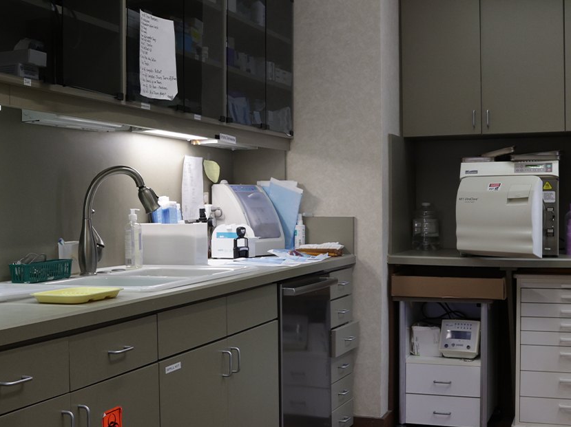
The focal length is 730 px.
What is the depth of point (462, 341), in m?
3.62
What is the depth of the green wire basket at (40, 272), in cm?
233.6
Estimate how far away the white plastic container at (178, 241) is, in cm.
292.4
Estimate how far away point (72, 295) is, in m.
1.86
